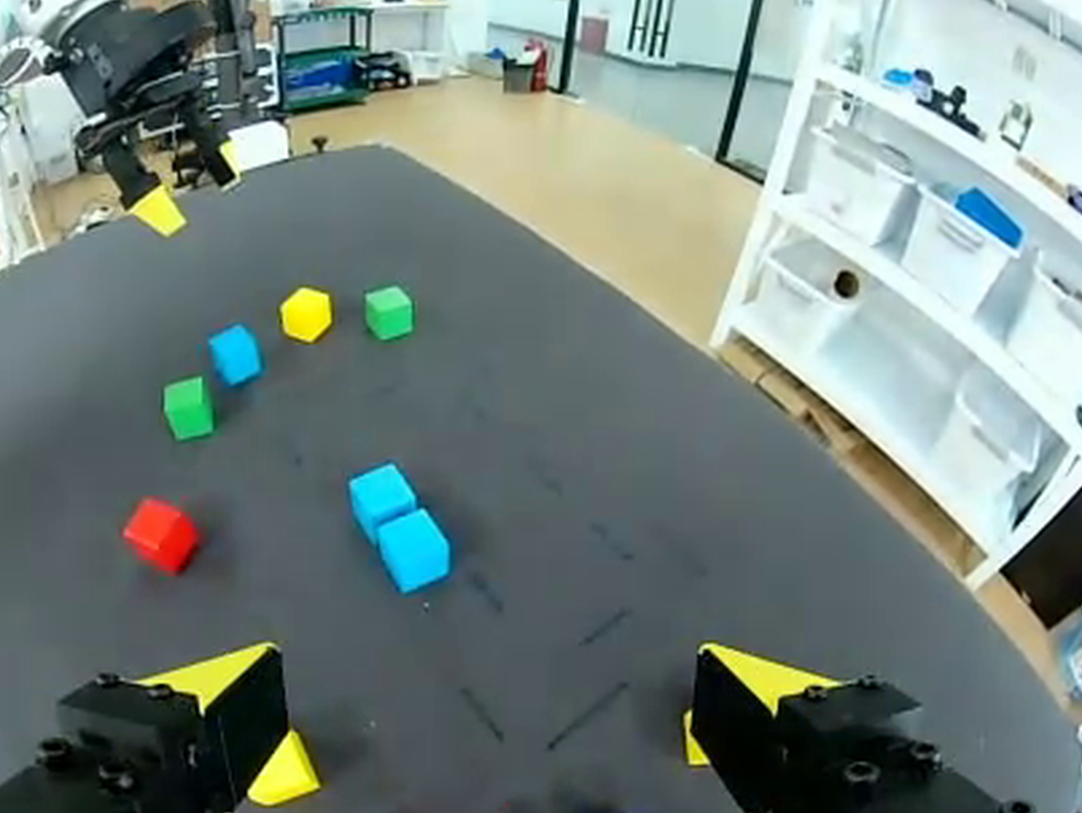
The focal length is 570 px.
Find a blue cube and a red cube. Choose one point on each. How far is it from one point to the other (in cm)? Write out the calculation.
Blue cube: pixel (413, 542), depth ~ 30.1 cm
Red cube: pixel (160, 534), depth ~ 28.4 cm
Offset across the image ~ 15.1 cm
Depth offset = 30.1 - 28.4 = 1.7 cm
Distance = sqrt(offset across the image**2 + depth offset**2) = sqrt(15.1**2 + 1.7**2) = 15.2 cm
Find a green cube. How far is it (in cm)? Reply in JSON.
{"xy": [388, 305], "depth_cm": 44.3}
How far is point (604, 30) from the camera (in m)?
2.976
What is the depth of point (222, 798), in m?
0.073
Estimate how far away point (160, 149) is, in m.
2.727
